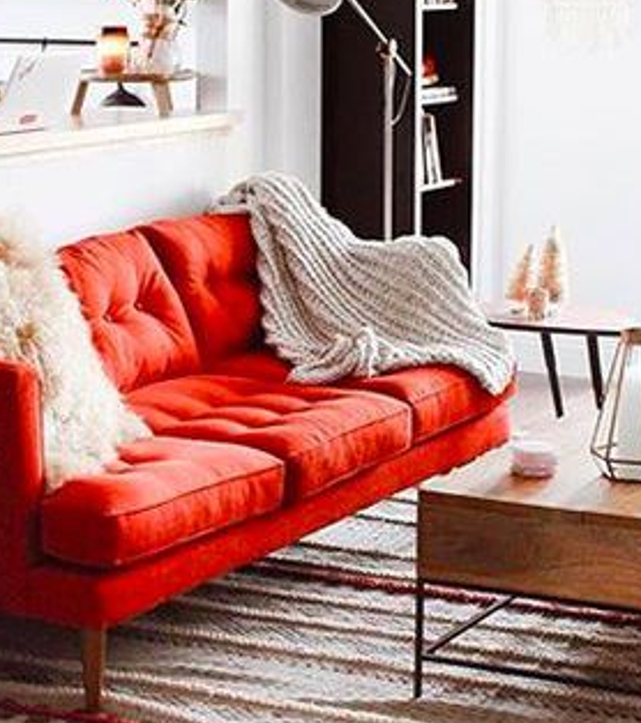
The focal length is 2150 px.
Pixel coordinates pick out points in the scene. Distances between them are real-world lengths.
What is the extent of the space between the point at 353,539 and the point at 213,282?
0.80m

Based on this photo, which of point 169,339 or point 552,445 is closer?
point 552,445

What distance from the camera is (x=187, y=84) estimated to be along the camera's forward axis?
20.9 ft

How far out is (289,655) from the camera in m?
4.62

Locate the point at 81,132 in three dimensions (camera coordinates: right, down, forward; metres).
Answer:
(-0.63, -0.60, 5.62)

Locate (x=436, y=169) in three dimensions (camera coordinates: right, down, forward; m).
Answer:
(0.38, -0.64, 7.09)

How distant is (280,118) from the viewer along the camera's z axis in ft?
21.1

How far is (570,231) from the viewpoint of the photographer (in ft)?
25.7

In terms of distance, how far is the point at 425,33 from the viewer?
285 inches

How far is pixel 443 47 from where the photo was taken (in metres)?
7.24

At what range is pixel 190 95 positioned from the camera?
6372mm

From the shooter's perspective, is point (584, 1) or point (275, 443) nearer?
point (275, 443)

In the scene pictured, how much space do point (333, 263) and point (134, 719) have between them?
6.58ft

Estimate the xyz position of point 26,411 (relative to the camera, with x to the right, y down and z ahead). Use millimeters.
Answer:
(-578, 98, 4215)

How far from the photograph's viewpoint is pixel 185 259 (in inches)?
222

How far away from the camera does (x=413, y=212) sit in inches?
264

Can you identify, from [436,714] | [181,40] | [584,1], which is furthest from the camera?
[584,1]

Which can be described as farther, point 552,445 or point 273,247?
point 273,247

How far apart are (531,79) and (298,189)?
2047 millimetres

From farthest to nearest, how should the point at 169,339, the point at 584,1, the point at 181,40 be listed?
the point at 584,1, the point at 181,40, the point at 169,339

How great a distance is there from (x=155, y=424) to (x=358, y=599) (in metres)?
0.62

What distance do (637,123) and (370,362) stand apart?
257 centimetres

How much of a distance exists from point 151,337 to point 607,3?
296 centimetres
